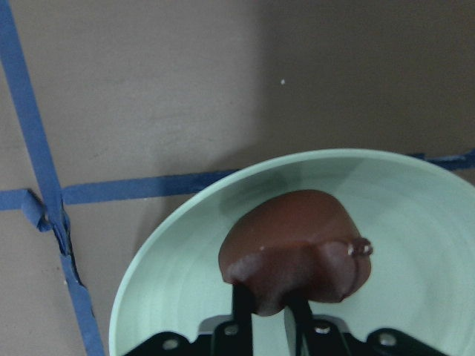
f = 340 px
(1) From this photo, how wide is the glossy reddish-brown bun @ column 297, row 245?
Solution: 5.0 centimetres
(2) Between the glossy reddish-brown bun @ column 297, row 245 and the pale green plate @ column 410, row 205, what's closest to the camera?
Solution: the glossy reddish-brown bun
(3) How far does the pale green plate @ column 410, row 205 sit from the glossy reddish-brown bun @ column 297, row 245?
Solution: 6.4 centimetres
